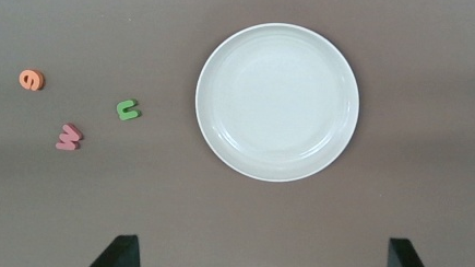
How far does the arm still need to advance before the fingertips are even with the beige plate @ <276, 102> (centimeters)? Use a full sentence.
Depth-wise, along the approach, the beige plate @ <276, 102> lies in front of the fingers by 37.0 cm.
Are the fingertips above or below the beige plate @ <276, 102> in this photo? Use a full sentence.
In the photo, the fingertips are below the beige plate @ <276, 102>.
